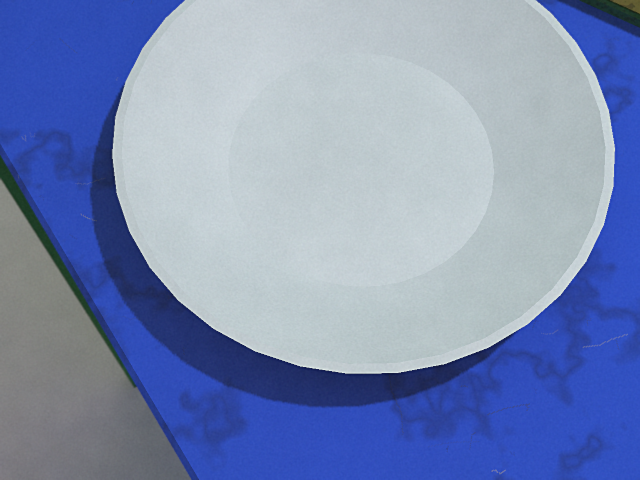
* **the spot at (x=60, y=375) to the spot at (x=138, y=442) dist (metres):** 0.121
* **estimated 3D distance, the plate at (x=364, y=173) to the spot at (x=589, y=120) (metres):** 0.076
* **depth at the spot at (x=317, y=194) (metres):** 0.328
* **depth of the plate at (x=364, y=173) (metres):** 0.331
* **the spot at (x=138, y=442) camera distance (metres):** 1.064
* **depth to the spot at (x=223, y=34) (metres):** 0.341
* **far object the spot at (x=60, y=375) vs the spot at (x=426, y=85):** spot at (x=60, y=375)
